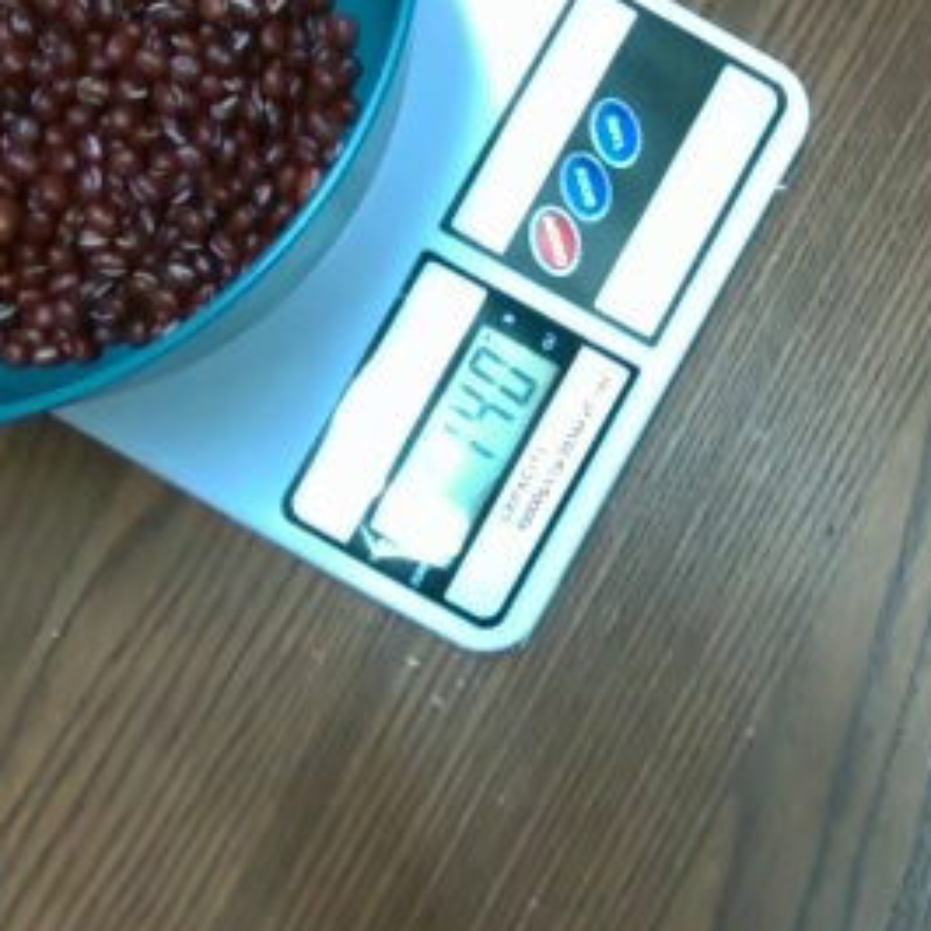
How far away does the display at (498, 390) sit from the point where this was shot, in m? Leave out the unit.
0.256
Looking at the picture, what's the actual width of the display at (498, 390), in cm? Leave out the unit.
2.0
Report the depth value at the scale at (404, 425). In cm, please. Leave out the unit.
25.5
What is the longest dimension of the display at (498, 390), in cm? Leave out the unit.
5.5
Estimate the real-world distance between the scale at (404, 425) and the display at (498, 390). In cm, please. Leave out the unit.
2.3
